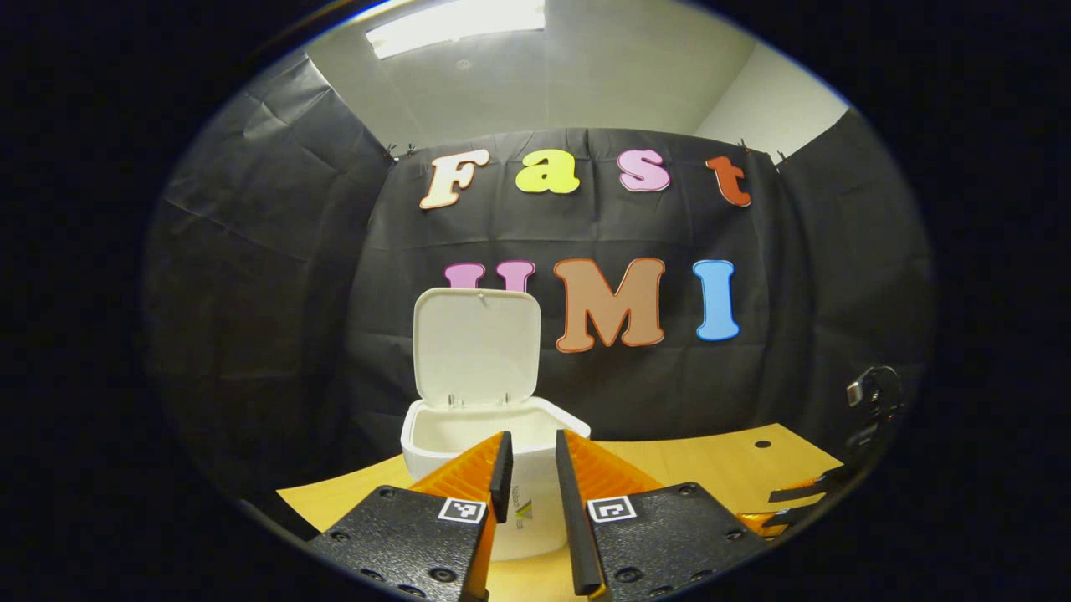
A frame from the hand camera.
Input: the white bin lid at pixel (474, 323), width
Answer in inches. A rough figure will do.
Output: 8 in or so.
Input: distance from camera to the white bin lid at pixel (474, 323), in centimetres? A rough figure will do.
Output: It's roughly 38 cm from the lens.
